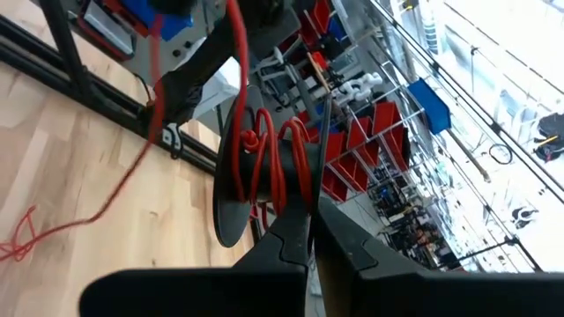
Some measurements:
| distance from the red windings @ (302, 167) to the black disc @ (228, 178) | 3cm |
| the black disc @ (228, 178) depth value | 12cm |
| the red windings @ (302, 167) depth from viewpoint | 11cm |
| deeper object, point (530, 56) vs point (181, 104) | point (530, 56) |
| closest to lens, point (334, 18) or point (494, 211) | point (494, 211) |
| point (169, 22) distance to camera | 178cm |
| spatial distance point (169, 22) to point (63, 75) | 150cm |
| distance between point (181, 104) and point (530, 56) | 455cm |
